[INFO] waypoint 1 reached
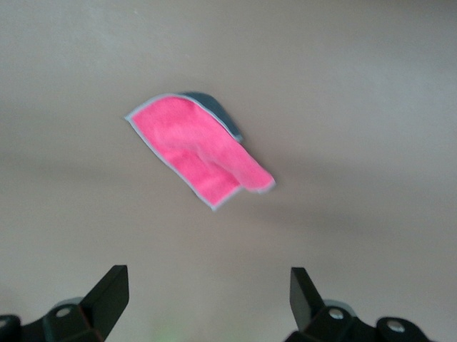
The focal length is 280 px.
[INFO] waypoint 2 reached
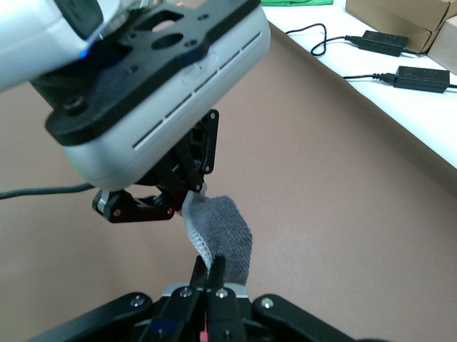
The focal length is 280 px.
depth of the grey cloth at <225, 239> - 16.1 cm
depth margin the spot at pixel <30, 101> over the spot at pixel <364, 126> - 20.2 cm
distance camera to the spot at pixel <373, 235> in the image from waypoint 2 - 48.4 cm
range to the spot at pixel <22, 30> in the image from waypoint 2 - 9.5 cm
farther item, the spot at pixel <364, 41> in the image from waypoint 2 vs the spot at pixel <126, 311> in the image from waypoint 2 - the spot at pixel <364, 41> in the image from waypoint 2
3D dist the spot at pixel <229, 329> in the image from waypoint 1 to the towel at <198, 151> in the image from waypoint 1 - 42.2 cm
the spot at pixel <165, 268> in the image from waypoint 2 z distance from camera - 49.8 cm
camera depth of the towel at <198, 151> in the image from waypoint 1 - 49.2 cm
